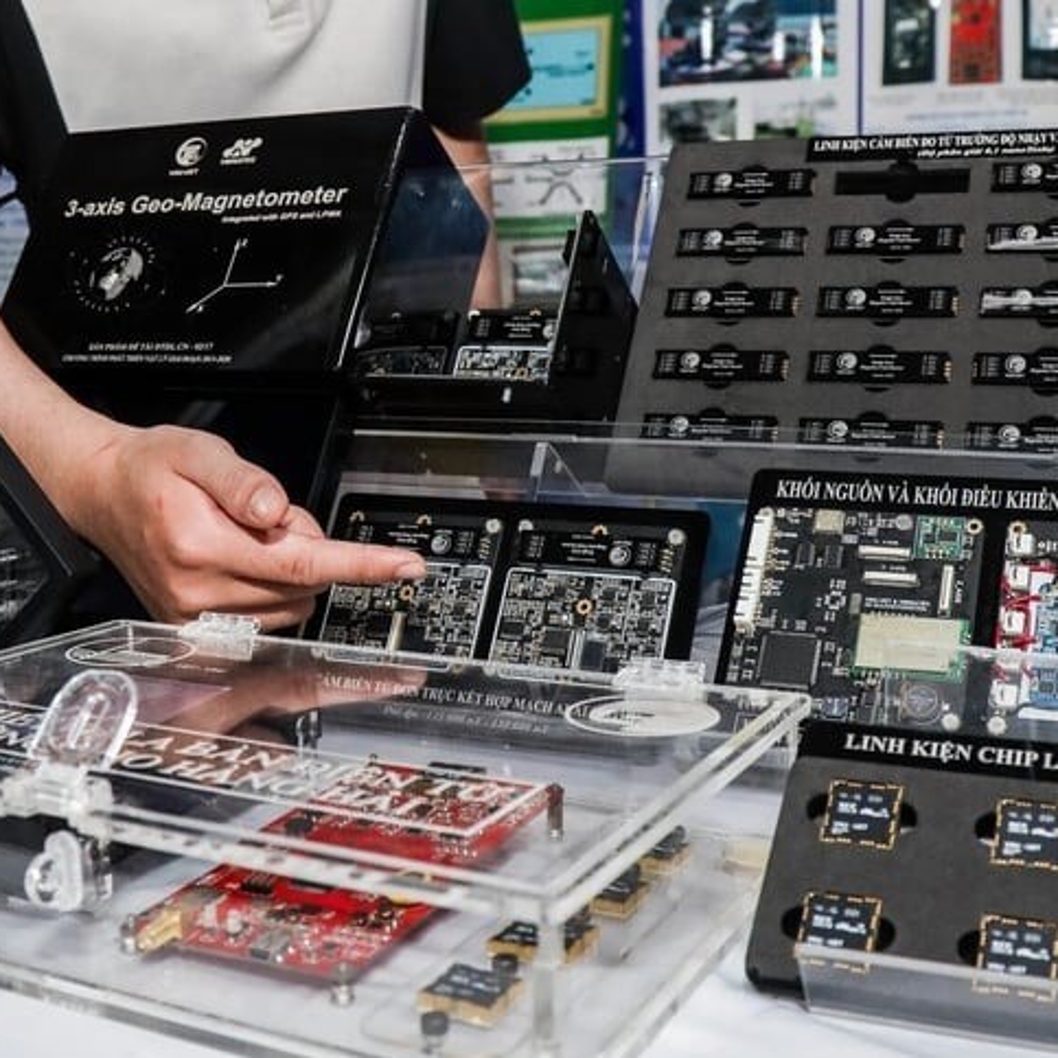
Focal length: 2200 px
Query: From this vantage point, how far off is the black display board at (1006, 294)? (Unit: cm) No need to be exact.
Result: Its depth is about 114 centimeters.
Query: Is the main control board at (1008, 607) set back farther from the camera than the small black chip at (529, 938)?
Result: yes
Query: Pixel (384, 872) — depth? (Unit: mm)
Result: The depth is 789 millimeters.
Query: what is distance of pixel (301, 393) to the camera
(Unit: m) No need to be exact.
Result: 1.22 meters, roughly.
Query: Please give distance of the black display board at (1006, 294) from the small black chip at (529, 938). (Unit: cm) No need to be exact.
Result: 48 centimeters
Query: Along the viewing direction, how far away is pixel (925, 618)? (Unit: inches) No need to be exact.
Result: Maybe 40 inches.
